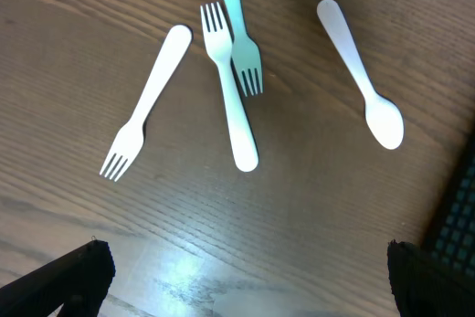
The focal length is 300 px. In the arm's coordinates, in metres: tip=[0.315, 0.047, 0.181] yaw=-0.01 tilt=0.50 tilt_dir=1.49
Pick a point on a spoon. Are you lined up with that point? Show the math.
Spoon: pixel (384, 117)
Spot straight below the gripper: (237, 195)
Error right in the picture: about 0.140 m
Error up in the picture: about 0.077 m
Picture right, in the arm's axes = (cos(yaw), sin(yaw)) = (cos(-0.01), sin(-0.01)) = (1.000, -0.010)
Picture up, in the arm's axes = (-sin(yaw), cos(yaw)) = (0.010, 1.000)
Move = error right * picture right + error up * picture up = 0.140 * (1.000, -0.010) + 0.077 * (0.010, 1.000) = (0.141, 0.076) m
Target = tip + move = (0.315, 0.047) + (0.141, 0.076) = (0.456, 0.123) m
Length of the move = sqrt(0.141^2 + 0.076^2) = 0.160 m
Lined up (within 0.02 m)? 0.160 >= 0.02, so no
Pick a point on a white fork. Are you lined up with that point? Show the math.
White fork: pixel (126, 147)
Spot straight below the gripper: (237, 195)
Error right in the picture: about -0.107 m
Error up in the picture: about 0.046 m
Picture right, in the arm's axes = (cos(yaw), sin(yaw)) = (cos(-0.01), sin(-0.01)) = (1.000, -0.010)
Picture up, in the arm's axes = (-sin(yaw), cos(yaw)) = (0.010, 1.000)
Move = error right * picture right + error up * picture up = -0.107 * (1.000, -0.010) + 0.046 * (0.010, 1.000) = (-0.107, 0.047) m
Target = tip + move = (0.315, 0.047) + (-0.107, 0.047) = (0.208, 0.094) m
Length of the move = sqrt((-0.107)^2 + 0.047^2) = 0.117 m
Lined up (within 0.02 m)? 0.117 >= 0.02, so no
